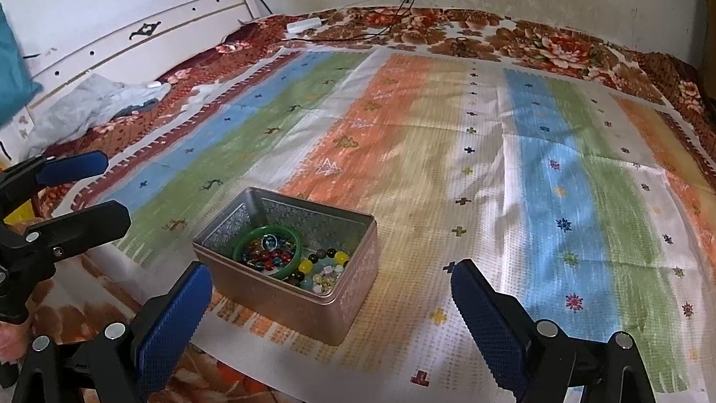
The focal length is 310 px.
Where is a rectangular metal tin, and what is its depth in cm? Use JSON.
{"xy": [257, 297], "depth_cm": 23.7}
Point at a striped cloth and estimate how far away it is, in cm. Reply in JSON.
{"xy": [514, 165], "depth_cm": 38.9}
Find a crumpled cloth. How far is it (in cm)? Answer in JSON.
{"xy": [96, 105], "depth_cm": 65.8}
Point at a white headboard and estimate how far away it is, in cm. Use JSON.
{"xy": [136, 39], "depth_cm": 87.2}
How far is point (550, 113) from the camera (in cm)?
50.5
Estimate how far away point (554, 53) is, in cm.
74.8
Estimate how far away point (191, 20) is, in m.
1.060
